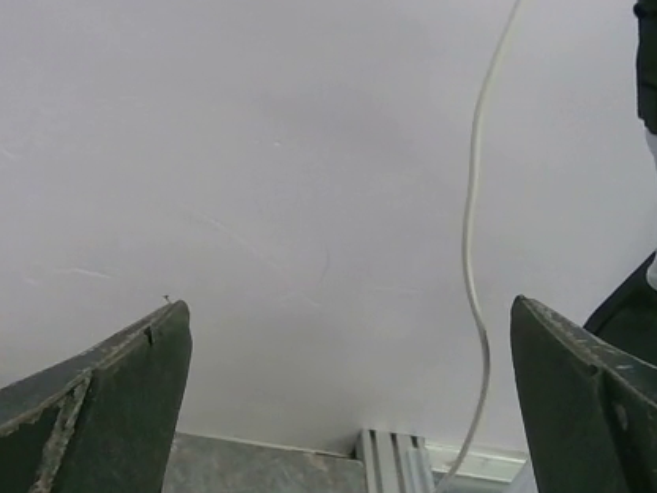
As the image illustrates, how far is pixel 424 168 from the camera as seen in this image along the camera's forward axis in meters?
0.665

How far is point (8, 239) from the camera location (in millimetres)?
687

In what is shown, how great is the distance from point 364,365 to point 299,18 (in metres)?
0.425

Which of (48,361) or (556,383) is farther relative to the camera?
(48,361)

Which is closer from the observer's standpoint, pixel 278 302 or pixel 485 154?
pixel 485 154

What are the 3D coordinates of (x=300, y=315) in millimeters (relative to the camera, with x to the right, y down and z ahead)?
(-32, 82, 747)

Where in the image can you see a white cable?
(476,150)

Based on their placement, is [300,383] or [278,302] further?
[300,383]

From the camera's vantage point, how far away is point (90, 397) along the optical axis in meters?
0.096

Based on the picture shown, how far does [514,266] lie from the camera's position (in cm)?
72.8

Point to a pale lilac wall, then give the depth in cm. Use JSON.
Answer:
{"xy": [158, 94], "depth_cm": 61.8}

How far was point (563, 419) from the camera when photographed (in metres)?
0.112

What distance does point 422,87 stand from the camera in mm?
624

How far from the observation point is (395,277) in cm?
72.8

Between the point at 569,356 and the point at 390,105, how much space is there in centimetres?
54.9

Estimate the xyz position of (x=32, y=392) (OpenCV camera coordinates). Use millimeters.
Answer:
(-44, 22, 93)

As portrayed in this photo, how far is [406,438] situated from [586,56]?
532 millimetres

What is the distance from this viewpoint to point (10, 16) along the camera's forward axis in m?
0.581

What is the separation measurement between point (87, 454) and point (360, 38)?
1.839 feet
